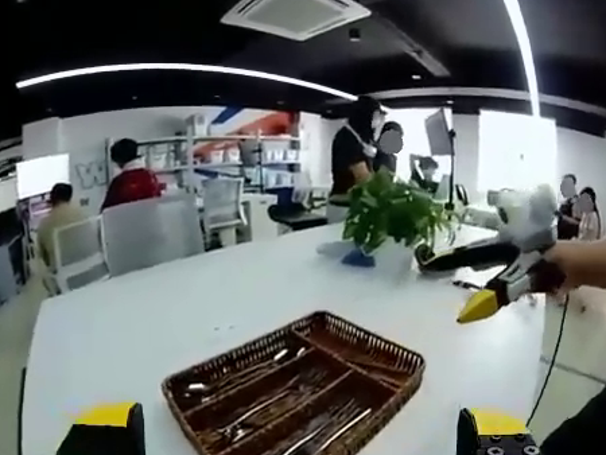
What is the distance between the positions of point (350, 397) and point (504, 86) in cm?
537.9

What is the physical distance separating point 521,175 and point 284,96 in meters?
4.43

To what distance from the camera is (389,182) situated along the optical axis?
2.850ft

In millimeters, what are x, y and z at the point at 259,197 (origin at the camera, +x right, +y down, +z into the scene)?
(-490, -346, 3170)

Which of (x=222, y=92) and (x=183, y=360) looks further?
(x=222, y=92)

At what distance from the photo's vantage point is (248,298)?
0.72m

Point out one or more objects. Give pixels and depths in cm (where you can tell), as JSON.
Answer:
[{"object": "white table", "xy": [209, 307], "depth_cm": 66.8}, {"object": "potted plant", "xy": [392, 213], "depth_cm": 81.6}, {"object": "brown wicker tray", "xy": [396, 388]}]

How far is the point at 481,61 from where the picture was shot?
9.810ft

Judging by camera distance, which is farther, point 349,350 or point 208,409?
point 349,350

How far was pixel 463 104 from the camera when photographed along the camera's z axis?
4277mm

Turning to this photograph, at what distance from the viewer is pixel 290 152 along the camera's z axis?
5.29 meters

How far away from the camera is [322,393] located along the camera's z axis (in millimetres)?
352

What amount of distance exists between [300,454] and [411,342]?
0.34 m

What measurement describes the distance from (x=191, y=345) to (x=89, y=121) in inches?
177.74

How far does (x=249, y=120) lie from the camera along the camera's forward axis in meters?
4.96

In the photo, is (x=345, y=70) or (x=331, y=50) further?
(x=345, y=70)

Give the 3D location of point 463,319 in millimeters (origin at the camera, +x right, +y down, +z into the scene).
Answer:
(168, 90, 249)

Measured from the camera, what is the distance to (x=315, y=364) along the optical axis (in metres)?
0.44
